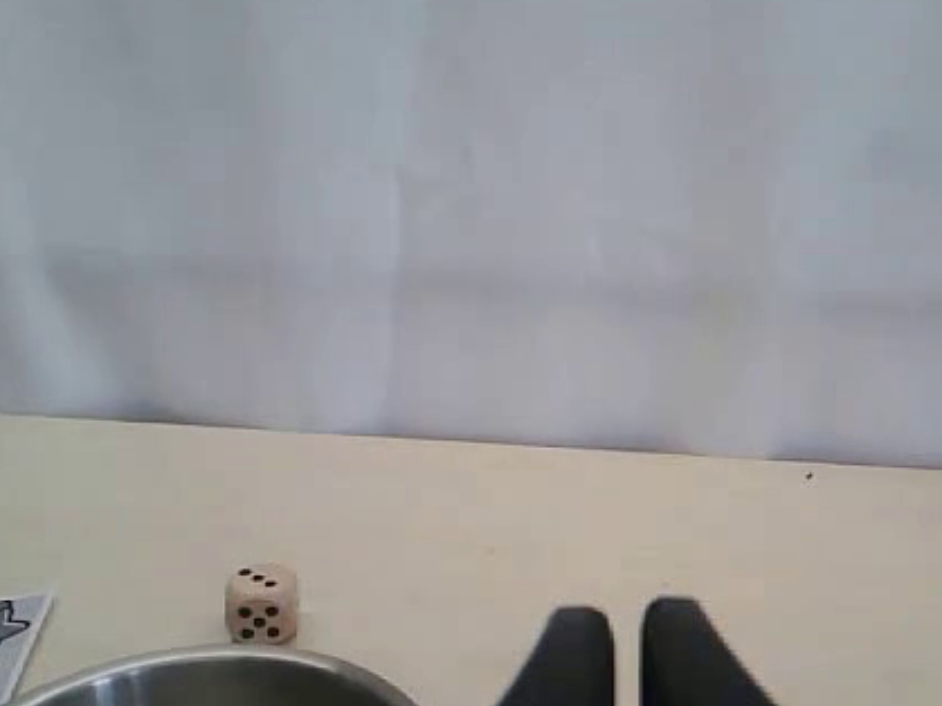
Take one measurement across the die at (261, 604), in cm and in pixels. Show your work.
Real size ≈ 3.1 cm
Endpoints: (225, 604), (297, 604)
Size in the image = 297 − 225 = 72 px
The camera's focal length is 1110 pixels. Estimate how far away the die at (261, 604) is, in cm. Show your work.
Distance from the camera = focal length × real size / size in the image = 1110 × 3.1 / 72 = 47.8 cm
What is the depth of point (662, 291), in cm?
66.7
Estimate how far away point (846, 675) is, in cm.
50.6
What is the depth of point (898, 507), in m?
0.664
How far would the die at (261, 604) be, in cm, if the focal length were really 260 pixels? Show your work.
Distance from the camera = focal length × real size / size in the image = 260 × 3.1 / 72 = 11.2 cm
